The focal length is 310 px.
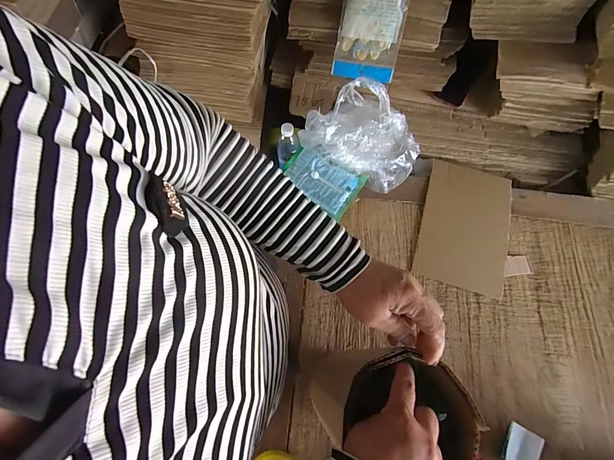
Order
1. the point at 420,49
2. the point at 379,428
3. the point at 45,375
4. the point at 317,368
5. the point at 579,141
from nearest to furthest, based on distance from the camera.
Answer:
the point at 45,375
the point at 379,428
the point at 317,368
the point at 420,49
the point at 579,141

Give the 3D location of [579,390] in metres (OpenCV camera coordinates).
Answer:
(0.581, 0.342, 0.697)

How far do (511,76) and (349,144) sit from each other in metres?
0.378

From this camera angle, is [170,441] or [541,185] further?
[541,185]

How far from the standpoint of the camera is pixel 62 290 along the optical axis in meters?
0.135

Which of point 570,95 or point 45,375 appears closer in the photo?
point 45,375

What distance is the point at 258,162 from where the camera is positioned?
13.03 inches

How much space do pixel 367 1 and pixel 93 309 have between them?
766mm

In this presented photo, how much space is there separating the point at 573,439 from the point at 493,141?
0.693 m

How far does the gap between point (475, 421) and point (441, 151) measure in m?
0.724

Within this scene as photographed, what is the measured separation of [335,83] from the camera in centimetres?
80.4

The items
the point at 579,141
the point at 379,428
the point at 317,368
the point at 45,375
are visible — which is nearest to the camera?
the point at 45,375

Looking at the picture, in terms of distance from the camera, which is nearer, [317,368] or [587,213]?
[317,368]

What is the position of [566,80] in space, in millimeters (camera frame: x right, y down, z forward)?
(554, -322, 698)

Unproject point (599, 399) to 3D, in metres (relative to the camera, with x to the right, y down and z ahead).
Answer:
(0.619, 0.361, 0.694)

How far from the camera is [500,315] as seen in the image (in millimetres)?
742

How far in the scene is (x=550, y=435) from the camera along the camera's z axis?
0.657 m

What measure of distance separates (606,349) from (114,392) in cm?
98.3

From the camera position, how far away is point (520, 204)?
844mm

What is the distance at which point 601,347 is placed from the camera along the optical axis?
73.7 cm

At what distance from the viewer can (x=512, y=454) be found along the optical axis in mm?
621

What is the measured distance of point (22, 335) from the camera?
11.9cm

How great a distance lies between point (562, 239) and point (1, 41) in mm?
1049
